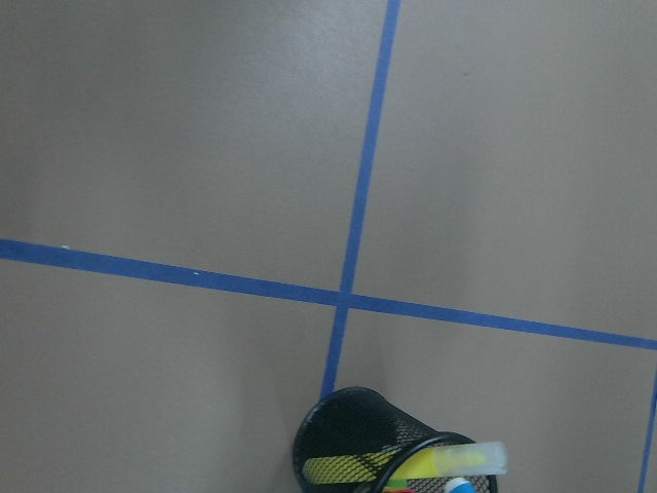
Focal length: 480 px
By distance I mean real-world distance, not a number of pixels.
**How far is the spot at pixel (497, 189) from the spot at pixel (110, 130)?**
Just about 28.9 cm.

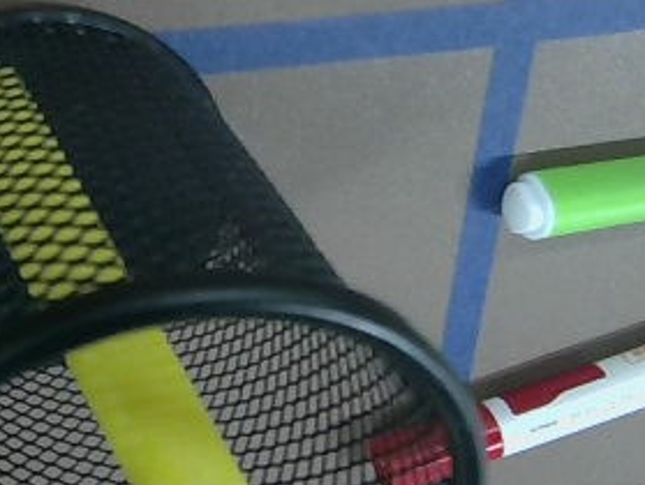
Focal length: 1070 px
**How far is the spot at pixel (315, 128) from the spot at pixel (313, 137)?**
Just about 0.2 cm.

